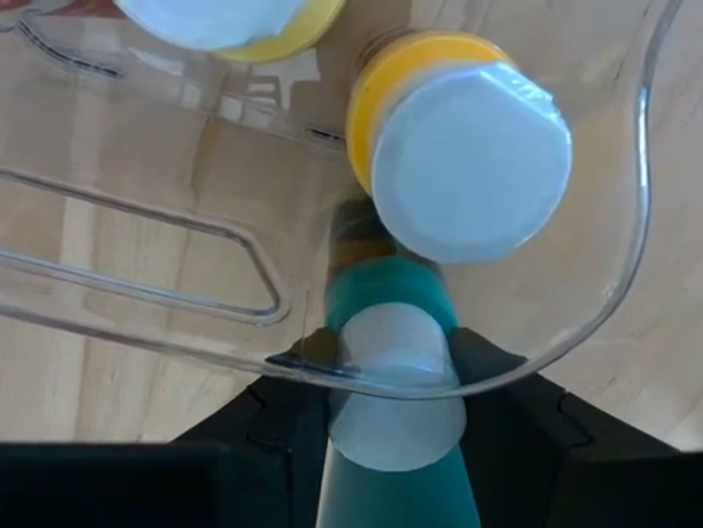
> From this photo, how wide is the white cap at x=472, y=153 (cm)?
About 2.7cm.
> In this picture, how far from the camera is the white cap at x=472, y=153 (cm)?
Somewhere near 6.2cm.
